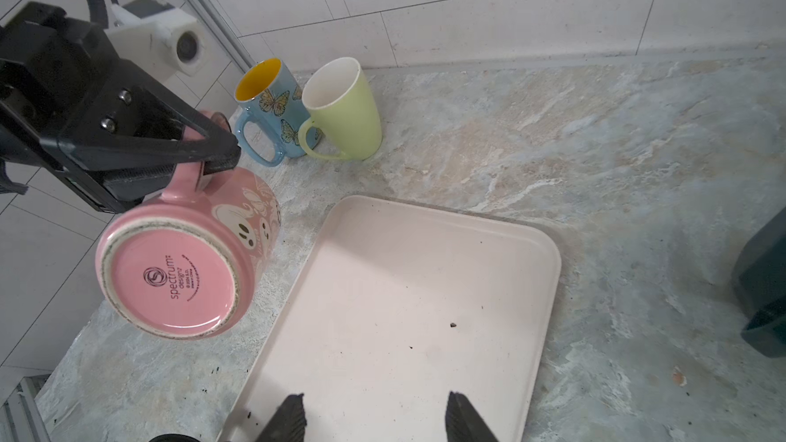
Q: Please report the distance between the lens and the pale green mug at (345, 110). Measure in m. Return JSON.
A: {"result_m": 0.360}
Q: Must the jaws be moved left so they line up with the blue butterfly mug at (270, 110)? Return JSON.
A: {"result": true}
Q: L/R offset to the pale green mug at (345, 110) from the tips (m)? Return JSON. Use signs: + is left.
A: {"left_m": 0.030}
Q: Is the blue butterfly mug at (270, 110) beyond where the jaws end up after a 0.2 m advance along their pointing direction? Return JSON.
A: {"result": true}
